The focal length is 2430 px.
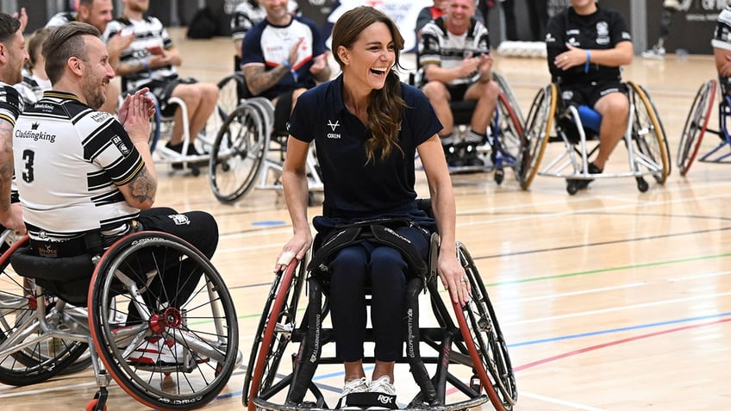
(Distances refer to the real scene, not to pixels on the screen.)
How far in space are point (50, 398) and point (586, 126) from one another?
8.05 m

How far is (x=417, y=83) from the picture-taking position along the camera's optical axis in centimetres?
1680

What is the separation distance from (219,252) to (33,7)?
3568 centimetres

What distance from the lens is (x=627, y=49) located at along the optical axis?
14977mm

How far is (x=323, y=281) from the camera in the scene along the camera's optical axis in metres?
6.69

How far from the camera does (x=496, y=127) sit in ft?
54.5

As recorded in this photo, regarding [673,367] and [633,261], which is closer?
[673,367]

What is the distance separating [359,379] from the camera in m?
6.48

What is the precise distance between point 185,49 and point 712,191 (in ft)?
86.4

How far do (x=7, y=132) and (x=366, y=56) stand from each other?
1.76m

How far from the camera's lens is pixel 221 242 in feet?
42.5

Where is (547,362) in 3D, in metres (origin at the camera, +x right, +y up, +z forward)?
(0.60, -0.52, 8.06)

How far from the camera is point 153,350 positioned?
7.49 m

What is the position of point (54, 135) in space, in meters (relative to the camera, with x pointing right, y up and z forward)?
(-0.90, 0.20, 7.06)

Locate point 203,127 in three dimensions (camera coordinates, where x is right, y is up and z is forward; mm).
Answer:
(-1211, 578, 18125)

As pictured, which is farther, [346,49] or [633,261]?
[633,261]

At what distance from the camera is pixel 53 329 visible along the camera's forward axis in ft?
24.0

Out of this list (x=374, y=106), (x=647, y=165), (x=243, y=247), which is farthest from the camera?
(x=647, y=165)

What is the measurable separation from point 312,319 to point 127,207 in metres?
1.02

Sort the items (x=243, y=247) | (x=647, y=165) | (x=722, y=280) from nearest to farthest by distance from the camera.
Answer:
(x=722, y=280) → (x=243, y=247) → (x=647, y=165)

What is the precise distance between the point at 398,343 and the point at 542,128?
871cm

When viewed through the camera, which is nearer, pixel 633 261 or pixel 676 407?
pixel 676 407

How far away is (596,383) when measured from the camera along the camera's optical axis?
7484 millimetres
